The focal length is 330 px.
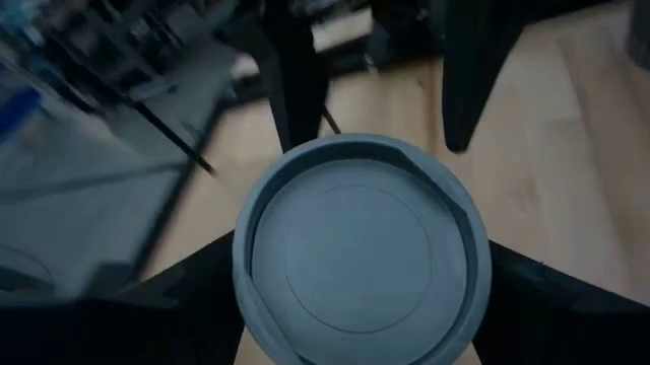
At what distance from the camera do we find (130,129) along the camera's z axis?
353.9 cm

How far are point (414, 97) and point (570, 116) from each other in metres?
0.171

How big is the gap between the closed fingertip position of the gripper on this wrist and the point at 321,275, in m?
0.028

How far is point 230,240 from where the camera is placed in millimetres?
89

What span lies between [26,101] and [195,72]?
2.011 metres

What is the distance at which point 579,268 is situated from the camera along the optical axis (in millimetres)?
240

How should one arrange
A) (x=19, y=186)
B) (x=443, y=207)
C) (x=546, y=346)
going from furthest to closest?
(x=19, y=186) > (x=443, y=207) > (x=546, y=346)

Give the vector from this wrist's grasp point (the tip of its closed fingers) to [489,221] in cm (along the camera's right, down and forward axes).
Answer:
(13.3, 1.3, 18.0)

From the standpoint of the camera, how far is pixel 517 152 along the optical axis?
1.039ft

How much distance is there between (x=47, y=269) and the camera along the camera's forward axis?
254.2cm

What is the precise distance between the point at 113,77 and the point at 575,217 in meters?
4.359

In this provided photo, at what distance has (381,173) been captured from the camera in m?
0.099

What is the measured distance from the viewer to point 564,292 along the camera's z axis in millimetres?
63

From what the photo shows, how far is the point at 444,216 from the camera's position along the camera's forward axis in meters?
0.092

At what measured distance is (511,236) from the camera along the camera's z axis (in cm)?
27.4

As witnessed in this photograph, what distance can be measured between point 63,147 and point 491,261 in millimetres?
5204

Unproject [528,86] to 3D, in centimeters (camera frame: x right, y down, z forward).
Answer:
(22.0, -10.9, 35.6)

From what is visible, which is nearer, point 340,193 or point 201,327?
point 201,327

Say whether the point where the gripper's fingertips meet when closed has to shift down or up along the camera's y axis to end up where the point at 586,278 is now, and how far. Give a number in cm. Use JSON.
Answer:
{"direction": "down", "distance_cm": 4.8}

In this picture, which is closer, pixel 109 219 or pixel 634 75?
pixel 634 75

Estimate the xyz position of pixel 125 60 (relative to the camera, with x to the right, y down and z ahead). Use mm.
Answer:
(-2166, -1352, 3499)

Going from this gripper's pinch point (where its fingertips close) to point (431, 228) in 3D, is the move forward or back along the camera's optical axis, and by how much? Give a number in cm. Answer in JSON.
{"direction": "back", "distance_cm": 1.9}

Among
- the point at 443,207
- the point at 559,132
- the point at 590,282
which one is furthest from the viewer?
the point at 559,132

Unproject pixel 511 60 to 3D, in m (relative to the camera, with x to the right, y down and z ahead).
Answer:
(0.221, -0.151, 0.391)

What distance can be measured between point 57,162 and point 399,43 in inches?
186.64

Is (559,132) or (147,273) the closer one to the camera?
(559,132)

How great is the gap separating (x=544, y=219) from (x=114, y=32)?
4.074 meters
